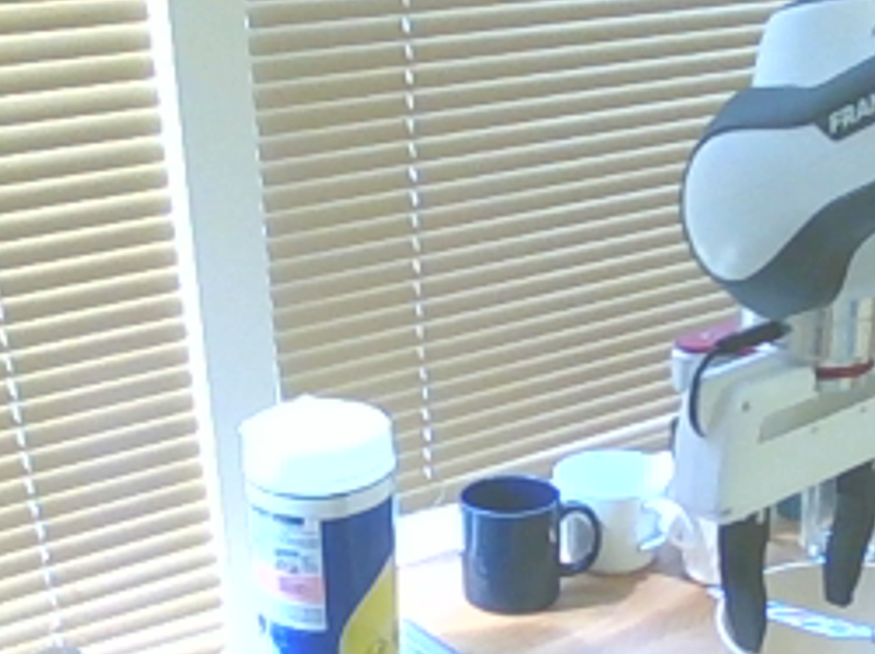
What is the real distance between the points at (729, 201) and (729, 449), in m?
0.161
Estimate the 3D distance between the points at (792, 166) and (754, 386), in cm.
16.7
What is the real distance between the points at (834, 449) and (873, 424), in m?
0.034
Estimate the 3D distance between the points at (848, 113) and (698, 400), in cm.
19.9
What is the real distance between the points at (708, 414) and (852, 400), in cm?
11.1
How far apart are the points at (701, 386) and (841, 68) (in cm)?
16.3
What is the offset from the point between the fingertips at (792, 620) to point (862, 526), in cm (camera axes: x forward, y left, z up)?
-0.4, -4.0, 5.6
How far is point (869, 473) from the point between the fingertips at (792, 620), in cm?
9.7
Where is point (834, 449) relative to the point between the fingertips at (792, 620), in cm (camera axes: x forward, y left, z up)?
-5.7, -0.6, 9.9
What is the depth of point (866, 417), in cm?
77.5
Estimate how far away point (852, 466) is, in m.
0.807
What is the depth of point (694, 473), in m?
0.717
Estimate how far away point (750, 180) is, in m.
0.577
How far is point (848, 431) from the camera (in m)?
0.769
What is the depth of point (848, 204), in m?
0.542
